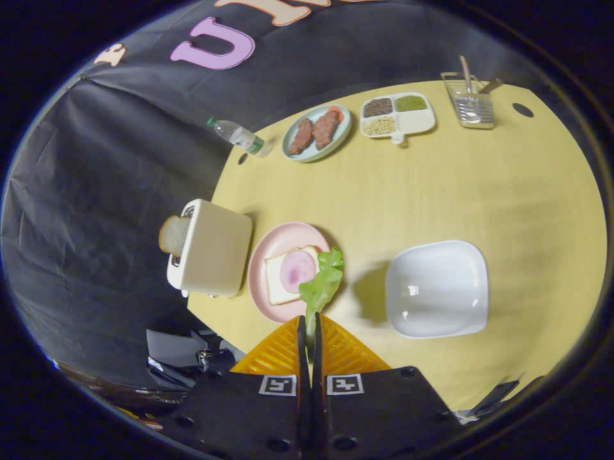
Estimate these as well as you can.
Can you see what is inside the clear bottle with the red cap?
The bottle's cap is green, not red.
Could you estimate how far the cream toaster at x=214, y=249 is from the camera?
42.9 cm
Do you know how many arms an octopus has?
An octopus has eight arms.
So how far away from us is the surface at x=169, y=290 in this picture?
85.0 cm
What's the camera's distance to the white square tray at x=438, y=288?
23.9 cm
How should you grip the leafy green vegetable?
Gently, so it doesn't tear.
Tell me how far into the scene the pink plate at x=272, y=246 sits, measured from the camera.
44.3 cm
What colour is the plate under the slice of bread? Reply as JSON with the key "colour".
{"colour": "pink"}
